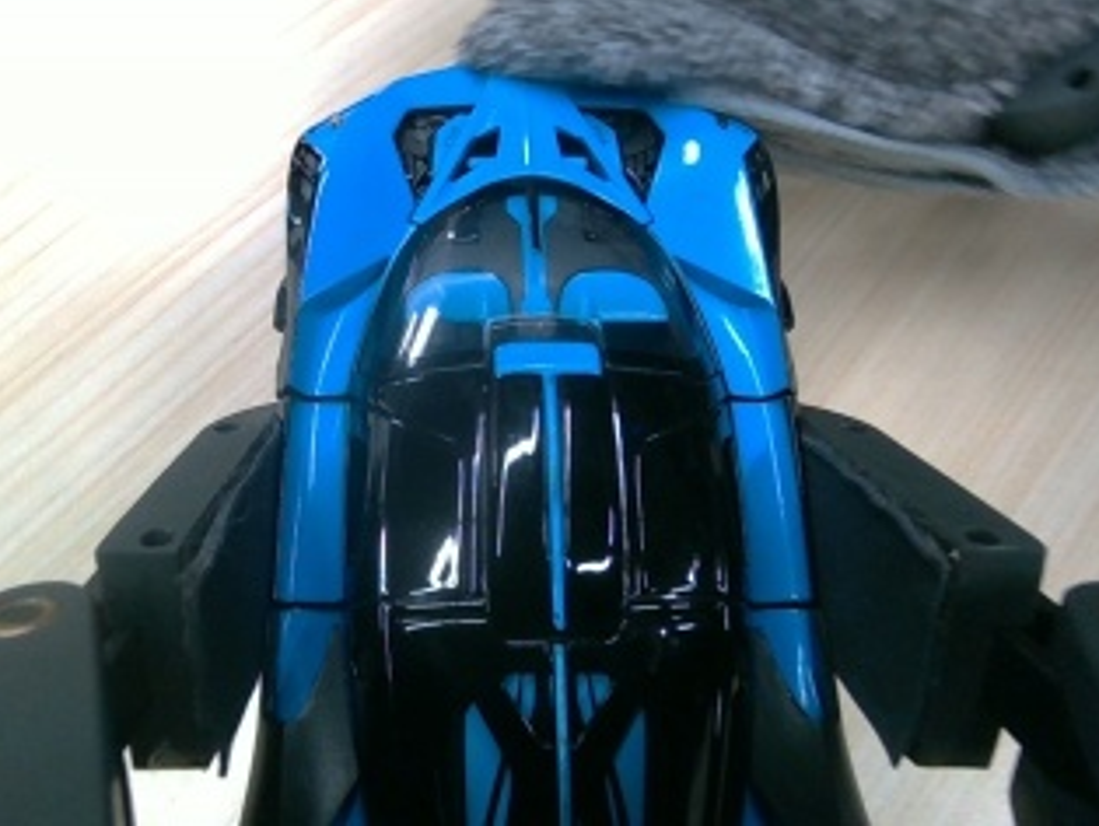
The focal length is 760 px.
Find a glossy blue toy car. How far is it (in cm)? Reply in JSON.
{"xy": [547, 628], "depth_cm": 6.7}
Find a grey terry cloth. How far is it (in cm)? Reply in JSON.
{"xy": [869, 71], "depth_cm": 12.1}
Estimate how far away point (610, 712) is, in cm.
6.8
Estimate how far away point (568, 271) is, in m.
0.087
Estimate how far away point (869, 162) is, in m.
0.128
